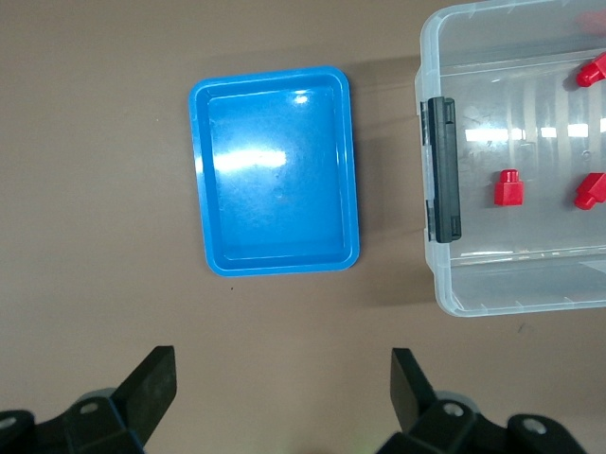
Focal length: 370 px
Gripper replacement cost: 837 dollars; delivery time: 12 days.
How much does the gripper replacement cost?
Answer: 837 dollars
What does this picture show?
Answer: It shows a view from above of a tabletop where a robot's black gripper is near a blue tray and a clear bin with red pieces in it.
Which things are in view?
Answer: A blue tray, a clear plastic container, small red pieces and black gripper fingers.
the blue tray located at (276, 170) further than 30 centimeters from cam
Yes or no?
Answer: Yes
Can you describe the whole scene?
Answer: An empty blue tray sits on a plain tan surface, with a clear plastic container to its right that holds a few small red pieces. The container has a dark latch on its left side and runs out of the frame. Two black gripper fingers reach in from the bottom edge.
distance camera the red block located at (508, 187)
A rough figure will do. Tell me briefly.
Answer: Somewhere near 58 centimeters.
